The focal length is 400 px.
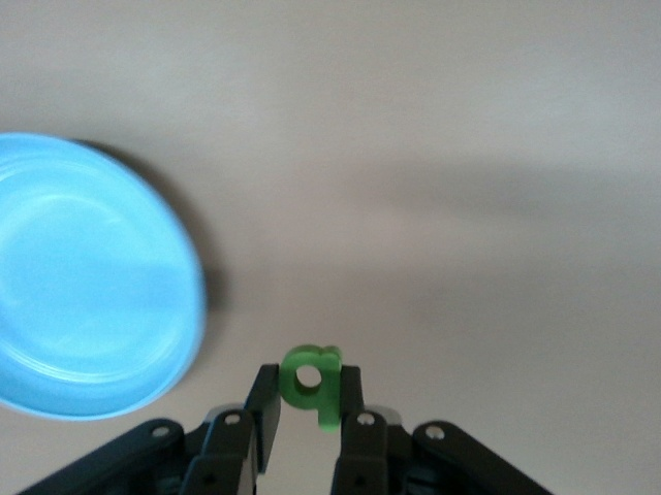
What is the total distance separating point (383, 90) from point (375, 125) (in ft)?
0.070

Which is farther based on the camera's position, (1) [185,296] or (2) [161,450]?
(1) [185,296]

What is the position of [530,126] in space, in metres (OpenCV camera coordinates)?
(0.125, -0.080, 0.252)

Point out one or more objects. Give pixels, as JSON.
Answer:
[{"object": "small green lowercase letter", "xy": [311, 378]}]

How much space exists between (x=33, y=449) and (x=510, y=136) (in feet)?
1.433

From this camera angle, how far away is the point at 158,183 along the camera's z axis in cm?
26.3

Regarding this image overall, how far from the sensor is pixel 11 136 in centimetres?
23.0

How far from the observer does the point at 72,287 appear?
10.98 inches

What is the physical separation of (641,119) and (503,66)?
0.096 meters

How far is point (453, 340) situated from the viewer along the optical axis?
0.967ft

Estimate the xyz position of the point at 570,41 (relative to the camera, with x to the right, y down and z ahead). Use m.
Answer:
(0.142, -0.126, 0.238)

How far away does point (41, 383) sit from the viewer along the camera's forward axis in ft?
0.960

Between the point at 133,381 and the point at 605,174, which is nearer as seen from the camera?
the point at 605,174

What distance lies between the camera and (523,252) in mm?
275

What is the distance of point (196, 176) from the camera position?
0.262 metres

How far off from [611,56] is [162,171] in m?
0.289

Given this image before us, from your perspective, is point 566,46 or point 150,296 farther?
point 150,296

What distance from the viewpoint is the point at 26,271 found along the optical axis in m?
0.276
